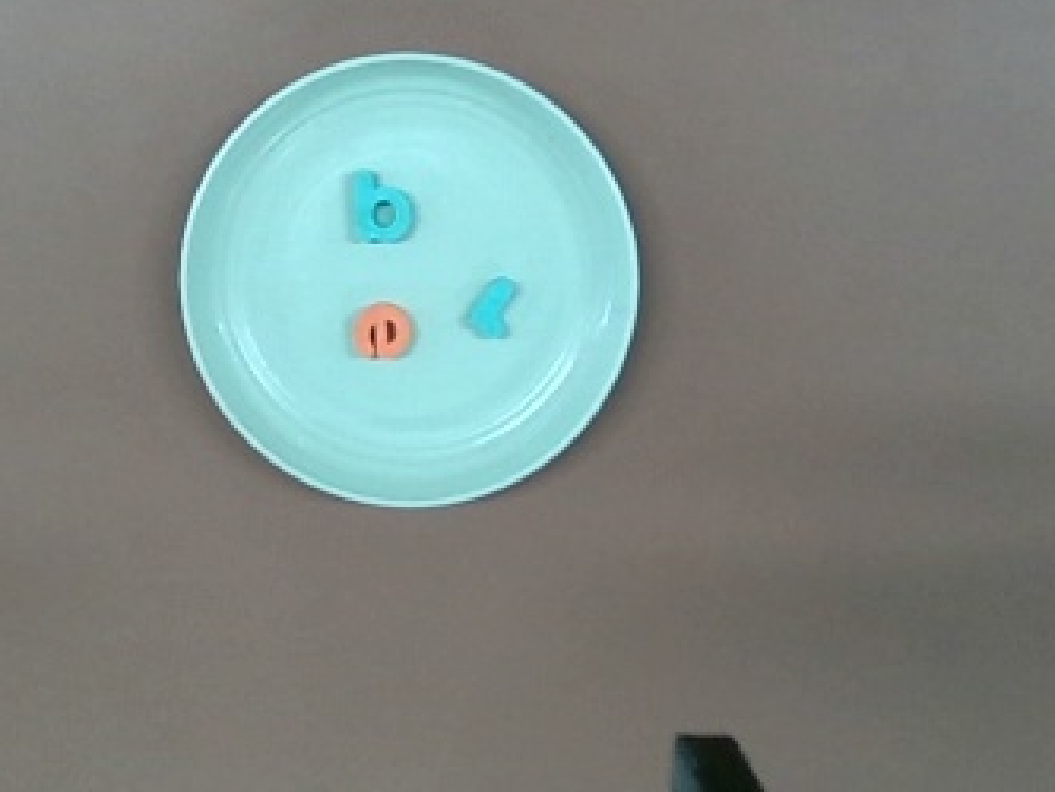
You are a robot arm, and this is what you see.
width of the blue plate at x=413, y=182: 0.198 meters.
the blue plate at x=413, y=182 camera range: 0.544 meters.
